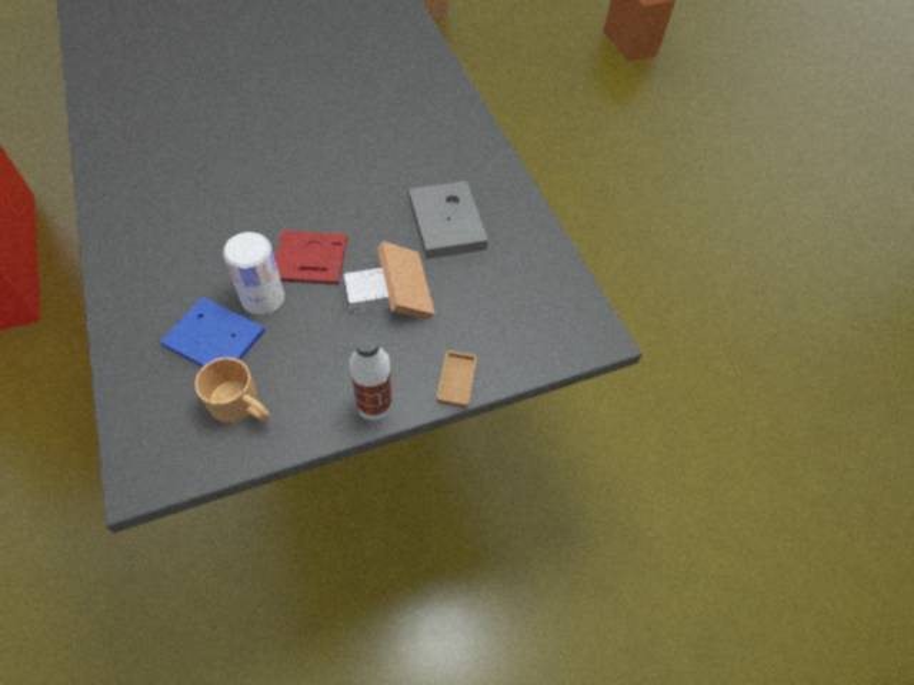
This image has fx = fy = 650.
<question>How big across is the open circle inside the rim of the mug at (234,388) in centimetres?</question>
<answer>7</answer>
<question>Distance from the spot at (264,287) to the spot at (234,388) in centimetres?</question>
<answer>15</answer>
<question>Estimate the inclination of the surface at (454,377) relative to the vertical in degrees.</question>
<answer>90</answer>
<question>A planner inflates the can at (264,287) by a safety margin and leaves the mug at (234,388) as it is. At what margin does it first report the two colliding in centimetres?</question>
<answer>11</answer>
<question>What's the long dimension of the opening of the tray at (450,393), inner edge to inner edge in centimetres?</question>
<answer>8</answer>
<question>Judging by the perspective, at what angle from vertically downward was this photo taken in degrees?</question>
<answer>33</answer>
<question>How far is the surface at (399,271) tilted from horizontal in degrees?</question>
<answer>34</answer>
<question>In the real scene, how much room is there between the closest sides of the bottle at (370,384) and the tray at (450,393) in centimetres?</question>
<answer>6</answer>
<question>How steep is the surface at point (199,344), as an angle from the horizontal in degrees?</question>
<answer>0</answer>
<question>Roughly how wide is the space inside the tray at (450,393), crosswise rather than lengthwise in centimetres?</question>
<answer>4</answer>
